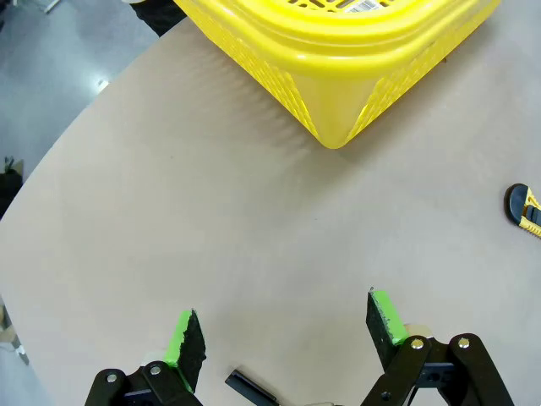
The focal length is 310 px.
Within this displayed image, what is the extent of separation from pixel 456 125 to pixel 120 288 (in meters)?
0.349

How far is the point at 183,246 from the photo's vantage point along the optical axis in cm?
25.8

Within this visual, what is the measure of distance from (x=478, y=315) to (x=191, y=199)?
0.274 metres

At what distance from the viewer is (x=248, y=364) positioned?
23.5 centimetres

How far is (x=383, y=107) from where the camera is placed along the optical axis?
218 millimetres

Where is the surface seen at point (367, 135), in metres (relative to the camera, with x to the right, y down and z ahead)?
(0.083, -0.060, 0.246)

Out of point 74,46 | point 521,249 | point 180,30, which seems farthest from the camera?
point 74,46

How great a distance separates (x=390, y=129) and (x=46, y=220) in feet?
1.240

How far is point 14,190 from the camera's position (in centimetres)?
123.1

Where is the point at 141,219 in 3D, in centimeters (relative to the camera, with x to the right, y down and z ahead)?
(-11.9, 1.2, 26.9)

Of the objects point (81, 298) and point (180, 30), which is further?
point (180, 30)

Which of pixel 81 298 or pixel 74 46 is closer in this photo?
pixel 81 298

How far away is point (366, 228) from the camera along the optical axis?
23.6 centimetres

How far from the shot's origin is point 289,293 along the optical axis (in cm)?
23.9

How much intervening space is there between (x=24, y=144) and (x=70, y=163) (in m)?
1.825

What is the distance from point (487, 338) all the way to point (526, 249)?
3.46 inches

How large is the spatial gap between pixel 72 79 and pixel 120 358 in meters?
1.872

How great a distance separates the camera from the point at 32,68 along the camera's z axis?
1610 mm

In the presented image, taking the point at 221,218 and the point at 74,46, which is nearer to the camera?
the point at 221,218

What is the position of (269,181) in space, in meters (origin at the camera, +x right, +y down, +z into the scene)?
(0.000, -0.021, 0.254)

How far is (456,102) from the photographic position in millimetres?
236

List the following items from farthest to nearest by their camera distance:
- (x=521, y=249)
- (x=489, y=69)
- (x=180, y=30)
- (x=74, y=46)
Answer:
(x=74, y=46), (x=180, y=30), (x=489, y=69), (x=521, y=249)

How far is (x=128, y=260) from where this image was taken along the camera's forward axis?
26.6cm
